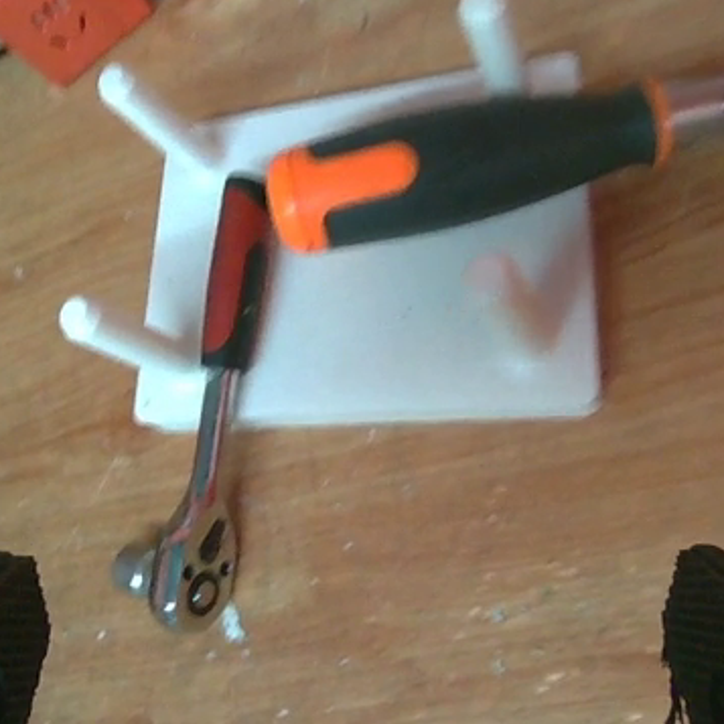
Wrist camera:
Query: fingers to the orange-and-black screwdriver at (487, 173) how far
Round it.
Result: approx. 15 centimetres
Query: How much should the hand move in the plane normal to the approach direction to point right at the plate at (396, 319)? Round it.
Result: right 1 centimetre, then down 4 centimetres
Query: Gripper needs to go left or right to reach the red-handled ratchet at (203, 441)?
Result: left
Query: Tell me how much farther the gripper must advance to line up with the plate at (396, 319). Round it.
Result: approx. 16 centimetres
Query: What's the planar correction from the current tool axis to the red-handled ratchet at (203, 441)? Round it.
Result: left 5 centimetres, then down 8 centimetres
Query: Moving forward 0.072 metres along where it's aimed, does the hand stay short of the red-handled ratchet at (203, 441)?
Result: yep
